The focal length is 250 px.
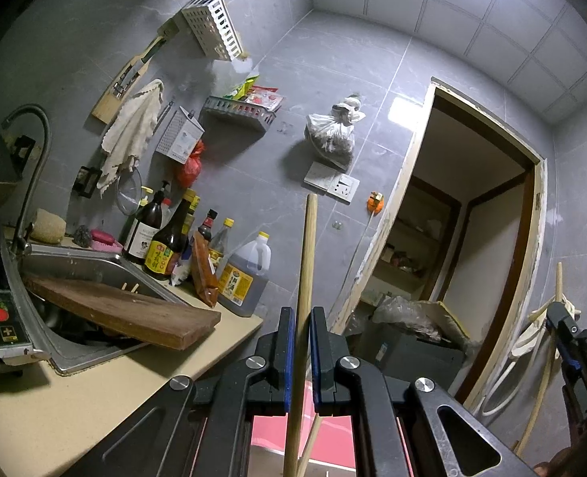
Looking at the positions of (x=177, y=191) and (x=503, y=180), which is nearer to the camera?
(x=177, y=191)

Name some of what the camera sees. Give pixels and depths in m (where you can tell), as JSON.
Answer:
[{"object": "wooden chopstick", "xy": [307, 262], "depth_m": 0.139}, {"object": "steel sink", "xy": [97, 262], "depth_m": 0.496}, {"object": "doorway", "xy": [477, 221], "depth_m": 1.583}, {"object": "beige counter", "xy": [78, 398]}, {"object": "wooden board", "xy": [129, 310], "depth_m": 0.313}]

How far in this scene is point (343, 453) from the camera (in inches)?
9.14

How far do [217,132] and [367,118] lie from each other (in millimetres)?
584

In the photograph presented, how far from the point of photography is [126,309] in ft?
1.018

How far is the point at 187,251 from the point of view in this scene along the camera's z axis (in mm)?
663

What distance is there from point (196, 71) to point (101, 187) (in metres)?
0.492

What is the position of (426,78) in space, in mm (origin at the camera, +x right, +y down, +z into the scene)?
(606, -754, 835)

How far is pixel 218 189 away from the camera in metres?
0.847

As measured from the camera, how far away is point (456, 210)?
1.919 m

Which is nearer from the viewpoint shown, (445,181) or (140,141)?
(140,141)

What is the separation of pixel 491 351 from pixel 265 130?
1293mm

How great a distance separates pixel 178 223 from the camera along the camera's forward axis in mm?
647

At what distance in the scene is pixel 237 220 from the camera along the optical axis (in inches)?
32.42

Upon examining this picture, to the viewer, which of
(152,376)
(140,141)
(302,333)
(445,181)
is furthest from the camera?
(445,181)

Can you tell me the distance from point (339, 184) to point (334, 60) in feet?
2.099

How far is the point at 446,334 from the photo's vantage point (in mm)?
1118

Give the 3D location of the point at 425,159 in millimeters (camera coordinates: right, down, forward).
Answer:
(1138, -699, 1839)
